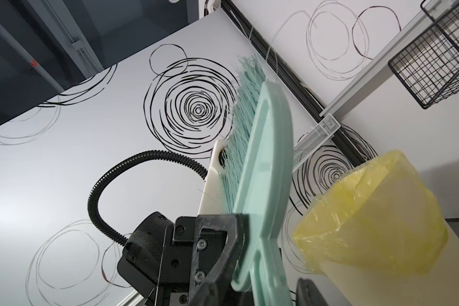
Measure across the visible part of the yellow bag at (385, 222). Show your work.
Physical span ≈ 24.7 cm
Edges: (305, 262), (435, 198)
Span in the image = √((435 − 305)² + (262 − 198)²) = 145 px
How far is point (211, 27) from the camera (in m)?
0.847
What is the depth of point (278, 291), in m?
0.092
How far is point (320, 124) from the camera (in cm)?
76.1
